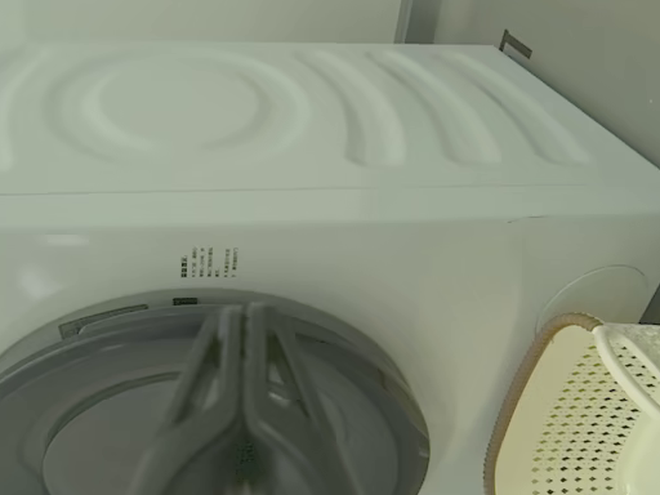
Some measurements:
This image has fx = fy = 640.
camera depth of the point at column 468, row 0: 103.0 centimeters.
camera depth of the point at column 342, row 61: 75.8 centimeters.
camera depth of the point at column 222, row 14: 98.3 centimeters.
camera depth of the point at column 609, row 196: 57.3 centimeters.
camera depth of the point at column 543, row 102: 73.8 centimeters.
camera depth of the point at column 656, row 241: 57.9 centimeters.
